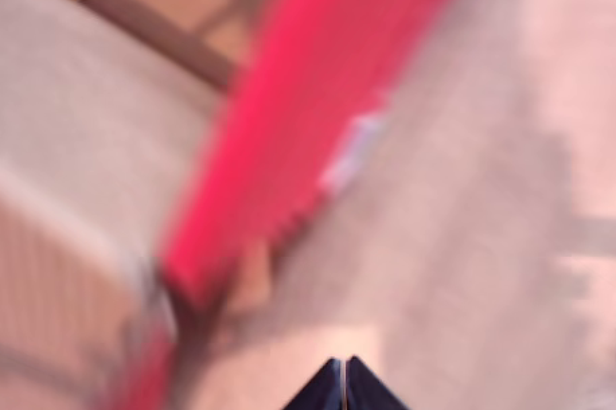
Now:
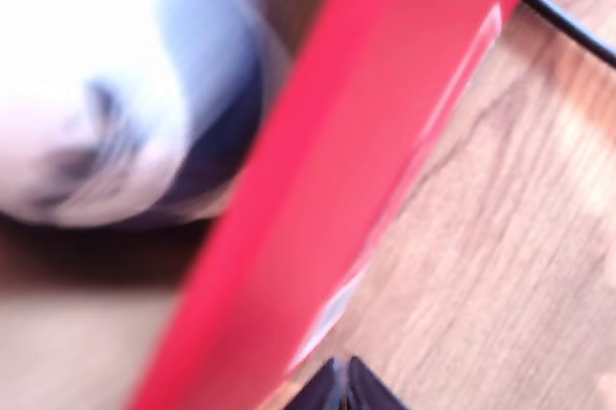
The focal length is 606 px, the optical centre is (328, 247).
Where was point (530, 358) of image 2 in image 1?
[510, 146]
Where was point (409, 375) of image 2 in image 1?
[393, 171]
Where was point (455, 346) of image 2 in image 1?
[438, 139]
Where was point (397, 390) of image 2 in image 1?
[381, 187]
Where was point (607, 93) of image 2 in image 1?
out of view
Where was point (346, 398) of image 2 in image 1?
on the gripper
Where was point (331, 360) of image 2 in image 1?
on the gripper
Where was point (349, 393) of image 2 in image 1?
on the gripper
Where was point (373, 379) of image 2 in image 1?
on the gripper
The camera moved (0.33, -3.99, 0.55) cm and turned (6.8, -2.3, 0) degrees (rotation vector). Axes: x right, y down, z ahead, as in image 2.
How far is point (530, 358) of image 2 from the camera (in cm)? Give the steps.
Match in image 1: (510, 146)
Lens distortion: small
Without the rotation = (510, 146) rotated by (-6.8, 2.3, 0) degrees = (534, 218)
Disparity in y = 218 − 358 = -140 px
Pixels from centre = 218 − 247 = -29 px
Depth = (focal length × move down − pixels from centre × move ahead) / disparity = (606 × (-3.99) − (-29) × 0.55) / (-140) = (-2417.94 − (-15.95)) / (-140) = -2401.99 / (-140) = 17.2 cm
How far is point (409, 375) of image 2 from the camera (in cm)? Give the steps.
Match in image 1: (393, 171)
Lens distortion: small
Without the rotation = (393, 171) rotated by (-6.8, 2.3, 0) degrees = (417, 243)
Disparity in y = 243 − 375 = -132 px
Pixels from centre = 243 − 247 = -4 px
Depth = (focal length × move down − pixels from centre × move ahead) / disparity = (606 × (-3.99) − (-4) × 0.55) / (-132) = (-2417.94 − (-2.2)) / (-132) = -2415.74 / (-132) = 18.3 cm
